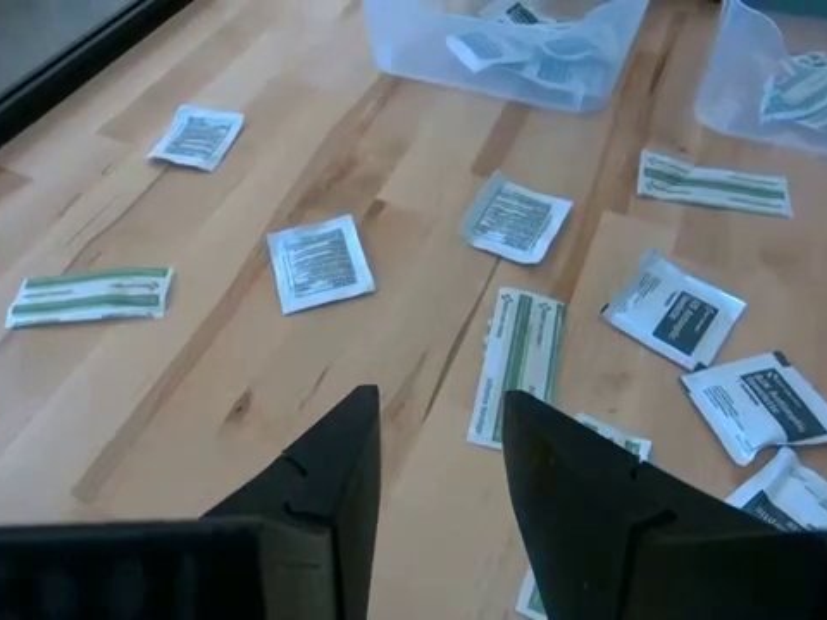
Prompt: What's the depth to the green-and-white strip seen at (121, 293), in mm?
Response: 309 millimeters

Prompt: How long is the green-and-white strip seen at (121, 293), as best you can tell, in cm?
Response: 8.8 centimeters

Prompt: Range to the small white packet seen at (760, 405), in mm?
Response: 255 millimeters

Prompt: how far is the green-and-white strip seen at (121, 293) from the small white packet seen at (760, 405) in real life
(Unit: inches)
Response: 13.0 inches

